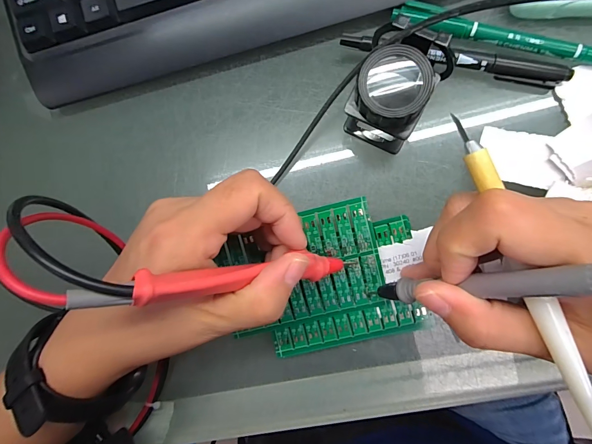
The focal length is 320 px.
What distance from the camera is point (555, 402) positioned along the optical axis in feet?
1.214

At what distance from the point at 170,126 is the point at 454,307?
0.217 meters

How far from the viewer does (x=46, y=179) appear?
253 mm

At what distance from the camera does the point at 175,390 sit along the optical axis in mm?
230

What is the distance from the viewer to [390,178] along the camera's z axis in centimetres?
21.5

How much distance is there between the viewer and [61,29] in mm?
219

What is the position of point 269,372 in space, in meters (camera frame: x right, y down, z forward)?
(-0.018, 0.103, 0.221)

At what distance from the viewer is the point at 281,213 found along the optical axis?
14.9cm

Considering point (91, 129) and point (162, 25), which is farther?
point (91, 129)

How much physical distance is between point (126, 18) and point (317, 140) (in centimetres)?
15.3

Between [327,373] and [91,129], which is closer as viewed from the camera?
[327,373]

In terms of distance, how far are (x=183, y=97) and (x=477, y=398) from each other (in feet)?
0.950

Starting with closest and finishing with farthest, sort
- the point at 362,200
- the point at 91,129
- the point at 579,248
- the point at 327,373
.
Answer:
1. the point at 579,248
2. the point at 362,200
3. the point at 327,373
4. the point at 91,129

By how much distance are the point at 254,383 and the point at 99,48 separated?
0.848 ft

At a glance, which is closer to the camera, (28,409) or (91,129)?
(28,409)

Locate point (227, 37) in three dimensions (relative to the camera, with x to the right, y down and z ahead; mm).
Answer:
(-47, -127, 220)

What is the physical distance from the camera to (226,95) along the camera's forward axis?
0.767 feet

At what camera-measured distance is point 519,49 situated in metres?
0.202

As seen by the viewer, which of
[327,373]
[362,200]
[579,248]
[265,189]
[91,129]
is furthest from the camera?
[91,129]

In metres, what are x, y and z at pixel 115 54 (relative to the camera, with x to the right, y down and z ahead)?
(-0.128, -0.119, 0.228)

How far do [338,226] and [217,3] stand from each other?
165mm

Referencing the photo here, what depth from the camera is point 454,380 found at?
8.29 inches

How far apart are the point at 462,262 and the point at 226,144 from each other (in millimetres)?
171
